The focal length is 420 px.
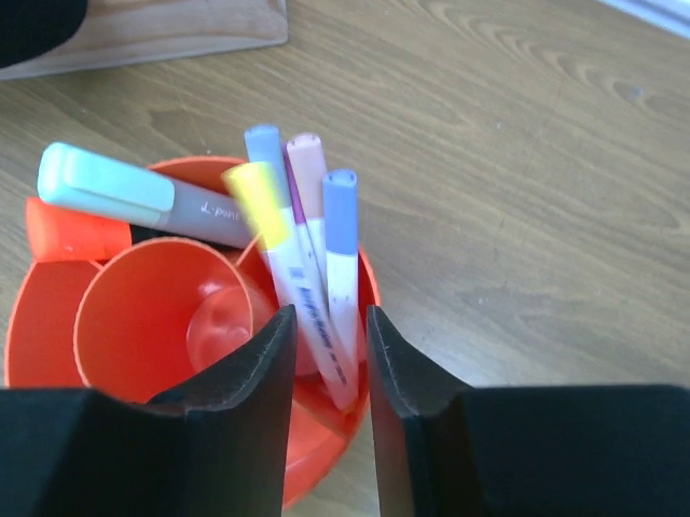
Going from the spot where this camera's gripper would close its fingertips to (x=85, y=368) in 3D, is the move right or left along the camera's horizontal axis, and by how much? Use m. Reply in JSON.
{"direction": "left", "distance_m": 0.081}

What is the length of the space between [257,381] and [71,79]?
320mm

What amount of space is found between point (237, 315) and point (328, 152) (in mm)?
124

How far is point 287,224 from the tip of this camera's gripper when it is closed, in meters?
0.037

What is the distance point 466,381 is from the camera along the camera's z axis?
0.817 ft

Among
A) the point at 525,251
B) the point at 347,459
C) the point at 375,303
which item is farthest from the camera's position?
the point at 525,251

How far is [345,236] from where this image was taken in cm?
15.6

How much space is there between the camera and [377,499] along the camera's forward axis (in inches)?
9.30

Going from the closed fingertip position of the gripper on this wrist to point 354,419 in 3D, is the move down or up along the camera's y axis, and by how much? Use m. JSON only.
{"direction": "down", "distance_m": 0.042}

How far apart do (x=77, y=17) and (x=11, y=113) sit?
0.461 feet

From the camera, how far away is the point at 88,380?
138 millimetres

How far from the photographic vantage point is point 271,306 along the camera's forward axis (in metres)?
0.160

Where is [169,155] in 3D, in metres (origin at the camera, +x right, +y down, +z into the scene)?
(-0.121, -0.071, 0.285)

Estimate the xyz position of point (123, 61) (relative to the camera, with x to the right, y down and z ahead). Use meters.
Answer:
(-0.159, -0.141, 0.297)

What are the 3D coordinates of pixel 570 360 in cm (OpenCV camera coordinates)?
(13.3, 5.9, 25.0)

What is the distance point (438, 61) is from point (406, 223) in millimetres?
122

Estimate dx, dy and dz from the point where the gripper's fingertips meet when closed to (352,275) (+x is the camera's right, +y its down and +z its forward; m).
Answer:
(0.008, -0.014, 0.016)

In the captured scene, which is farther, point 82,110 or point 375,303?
point 82,110

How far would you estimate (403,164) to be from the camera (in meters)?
0.280

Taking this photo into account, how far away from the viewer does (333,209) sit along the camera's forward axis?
15.0cm

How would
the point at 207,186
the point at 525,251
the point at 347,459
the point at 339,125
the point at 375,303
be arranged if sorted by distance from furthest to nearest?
the point at 339,125, the point at 525,251, the point at 347,459, the point at 207,186, the point at 375,303

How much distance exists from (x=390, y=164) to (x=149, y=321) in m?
0.175

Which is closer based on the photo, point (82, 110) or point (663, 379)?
point (663, 379)

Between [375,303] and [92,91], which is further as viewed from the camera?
[92,91]

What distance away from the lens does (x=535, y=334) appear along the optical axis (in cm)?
25.4

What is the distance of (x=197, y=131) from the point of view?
289 mm

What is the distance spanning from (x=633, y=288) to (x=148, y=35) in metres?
0.351
